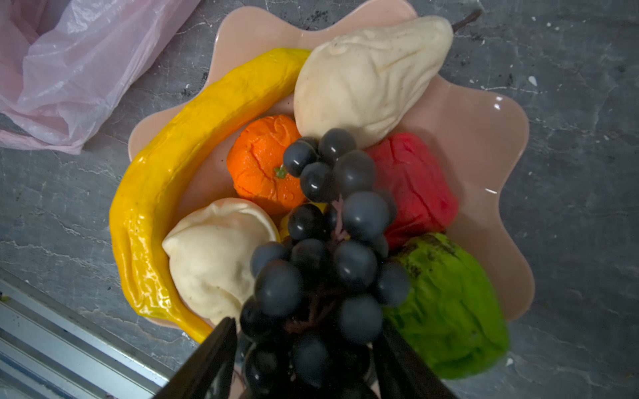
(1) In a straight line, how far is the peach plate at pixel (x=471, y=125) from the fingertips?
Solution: 6.0 in
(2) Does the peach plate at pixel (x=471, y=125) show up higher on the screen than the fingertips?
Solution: yes
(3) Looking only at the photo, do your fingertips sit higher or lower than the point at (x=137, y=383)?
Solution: higher
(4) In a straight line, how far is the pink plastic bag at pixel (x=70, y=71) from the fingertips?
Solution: 9.1 in
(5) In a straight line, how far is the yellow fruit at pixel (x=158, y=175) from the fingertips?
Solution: 4.2 in
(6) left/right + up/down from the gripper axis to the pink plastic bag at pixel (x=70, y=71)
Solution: 6.7 in left, then 3.7 in up
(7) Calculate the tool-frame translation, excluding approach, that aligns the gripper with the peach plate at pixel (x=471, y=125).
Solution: 4.3 in right, then 2.5 in up
